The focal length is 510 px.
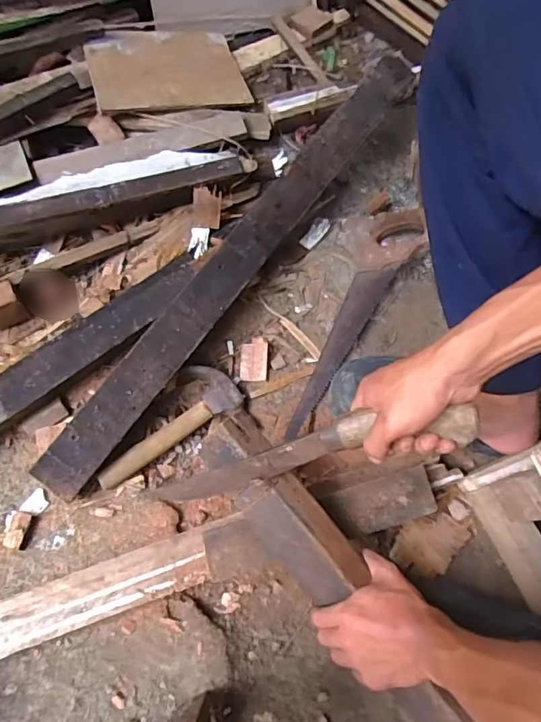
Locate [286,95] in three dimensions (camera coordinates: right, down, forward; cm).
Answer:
(2.9, -46.5, 89.9)

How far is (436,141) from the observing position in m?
0.493

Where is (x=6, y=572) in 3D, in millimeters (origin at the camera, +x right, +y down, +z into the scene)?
(-326, 261, 633)

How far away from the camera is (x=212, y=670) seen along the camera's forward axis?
0.600 metres

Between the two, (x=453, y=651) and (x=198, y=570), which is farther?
(x=198, y=570)

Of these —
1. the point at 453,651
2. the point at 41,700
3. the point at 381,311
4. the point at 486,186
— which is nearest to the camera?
the point at 453,651

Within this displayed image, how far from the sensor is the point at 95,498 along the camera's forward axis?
0.666 meters

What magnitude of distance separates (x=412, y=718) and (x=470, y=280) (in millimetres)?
466

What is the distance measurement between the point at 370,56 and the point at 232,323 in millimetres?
653

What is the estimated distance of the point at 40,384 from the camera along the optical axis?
0.672 m

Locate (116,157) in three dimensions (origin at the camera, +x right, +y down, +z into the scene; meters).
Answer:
(-0.246, -0.323, 0.815)

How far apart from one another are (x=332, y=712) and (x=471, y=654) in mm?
301

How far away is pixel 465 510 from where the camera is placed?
0.687 meters

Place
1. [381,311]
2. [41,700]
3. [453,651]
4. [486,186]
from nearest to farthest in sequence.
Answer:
1. [453,651]
2. [486,186]
3. [41,700]
4. [381,311]

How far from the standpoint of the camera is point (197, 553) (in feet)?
2.011

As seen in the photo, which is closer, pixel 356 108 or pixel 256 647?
pixel 256 647

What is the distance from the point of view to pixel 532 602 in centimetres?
62.6

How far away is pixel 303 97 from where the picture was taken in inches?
35.61

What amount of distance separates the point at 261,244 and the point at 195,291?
0.404 ft

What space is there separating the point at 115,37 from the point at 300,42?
351 millimetres

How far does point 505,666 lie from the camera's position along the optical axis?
33.3 centimetres

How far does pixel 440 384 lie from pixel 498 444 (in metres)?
0.305

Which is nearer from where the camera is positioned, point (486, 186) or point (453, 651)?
point (453, 651)
